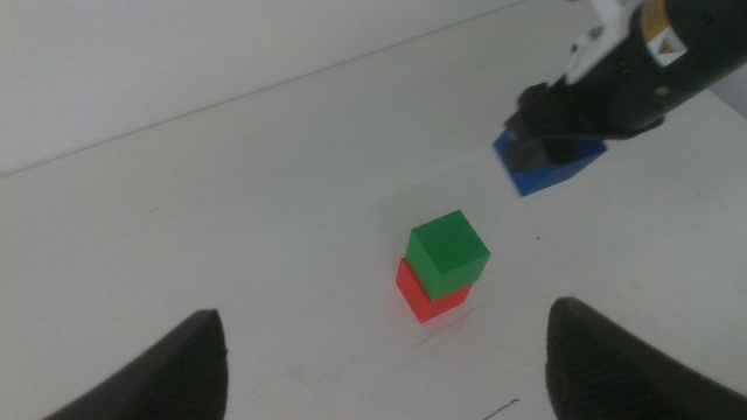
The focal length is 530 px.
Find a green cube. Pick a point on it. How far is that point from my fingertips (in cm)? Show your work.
Where the fingertips would meet: at (395, 339), depth ≈ 11.9 cm
Green cube: at (447, 256), depth ≈ 43.2 cm
Forward = object depth - fingertip depth = 43.2 - 11.9 = 31.3 cm
Right of the fingertips ≈ 5.2 cm
Down from the fingertips ≈ 0.7 cm
Distance = sqrt(forward^2 + right^2 + down^2) = sqrt(31.3^2 + 5.2^2 + 0.7^2) = 31.7 cm
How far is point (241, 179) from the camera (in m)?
0.609
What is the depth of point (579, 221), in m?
0.585
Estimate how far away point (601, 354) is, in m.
0.094
